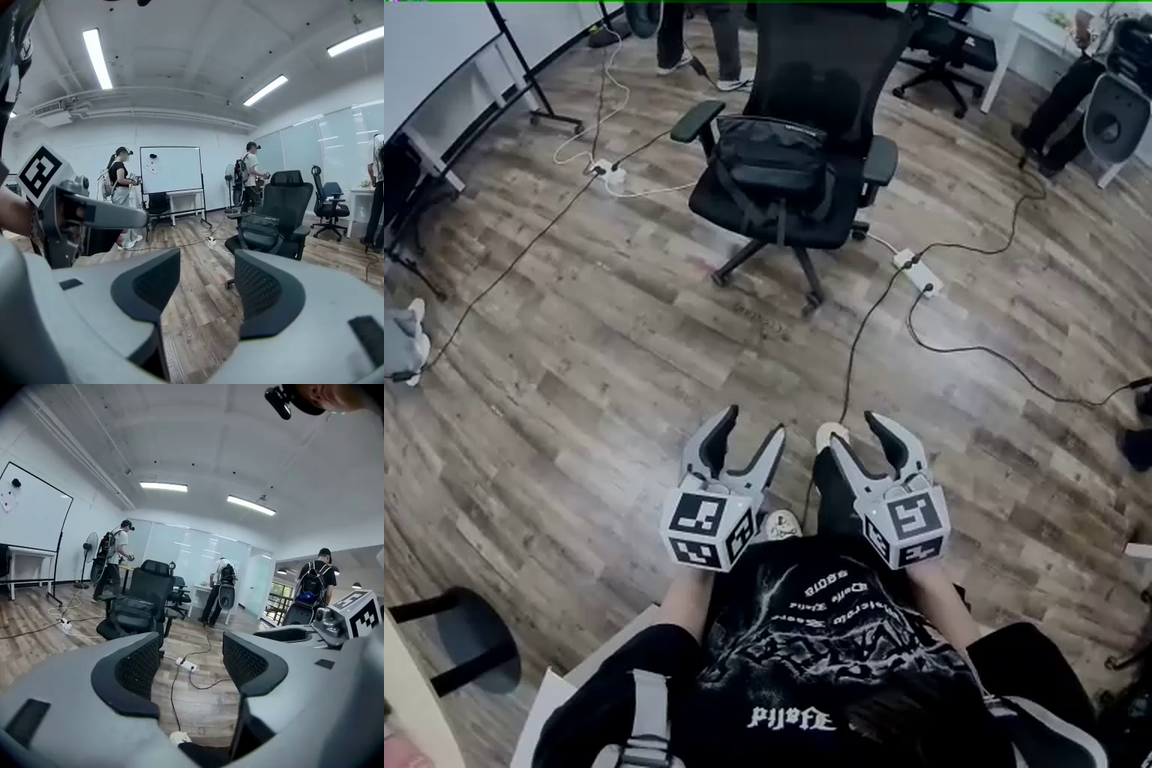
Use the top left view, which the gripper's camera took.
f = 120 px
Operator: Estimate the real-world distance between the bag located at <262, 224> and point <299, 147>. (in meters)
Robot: Estimated: 3.138 m.
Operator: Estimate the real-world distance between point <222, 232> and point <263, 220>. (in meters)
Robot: Estimated: 1.501 m.
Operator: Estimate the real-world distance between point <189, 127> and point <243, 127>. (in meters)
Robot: Estimated: 1.942 m.
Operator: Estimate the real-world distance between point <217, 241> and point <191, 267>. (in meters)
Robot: Estimated: 0.716 m.
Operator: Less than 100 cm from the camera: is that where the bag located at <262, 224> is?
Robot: yes
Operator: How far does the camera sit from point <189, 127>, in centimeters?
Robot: Somewhere near 349.9 cm.
